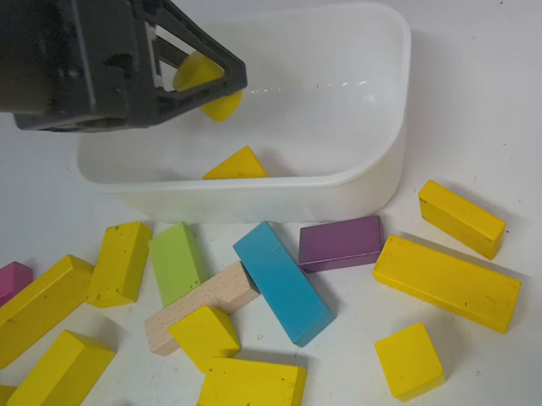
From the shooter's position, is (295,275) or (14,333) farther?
(14,333)

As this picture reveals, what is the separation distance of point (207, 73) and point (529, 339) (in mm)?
251

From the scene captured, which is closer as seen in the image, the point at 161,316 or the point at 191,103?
the point at 191,103

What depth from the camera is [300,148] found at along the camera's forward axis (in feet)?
1.068

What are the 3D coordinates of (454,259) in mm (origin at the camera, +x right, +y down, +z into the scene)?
(117, 34, 211)

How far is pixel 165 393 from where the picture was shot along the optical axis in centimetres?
26.4

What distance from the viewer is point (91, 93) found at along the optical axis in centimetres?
17.4

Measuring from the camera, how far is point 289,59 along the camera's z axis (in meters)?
0.335

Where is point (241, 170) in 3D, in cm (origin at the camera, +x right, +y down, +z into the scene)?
(-1.8, -2.2, 29.5)

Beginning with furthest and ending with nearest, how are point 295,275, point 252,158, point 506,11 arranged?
point 506,11, point 252,158, point 295,275

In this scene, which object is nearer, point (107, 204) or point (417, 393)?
point (417, 393)

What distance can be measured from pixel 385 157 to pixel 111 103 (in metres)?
0.140

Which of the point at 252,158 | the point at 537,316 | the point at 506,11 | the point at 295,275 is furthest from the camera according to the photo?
the point at 506,11

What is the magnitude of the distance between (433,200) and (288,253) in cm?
10.9

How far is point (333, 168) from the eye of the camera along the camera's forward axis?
0.989 ft

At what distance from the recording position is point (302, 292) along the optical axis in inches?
9.59

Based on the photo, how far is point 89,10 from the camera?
177mm

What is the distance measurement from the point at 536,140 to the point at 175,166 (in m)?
0.311

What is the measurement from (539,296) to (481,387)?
67 mm

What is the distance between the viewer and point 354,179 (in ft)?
0.730

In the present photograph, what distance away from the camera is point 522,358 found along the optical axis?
17.8 cm

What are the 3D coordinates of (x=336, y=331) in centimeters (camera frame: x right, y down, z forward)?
(4.4, 8.0, 23.4)
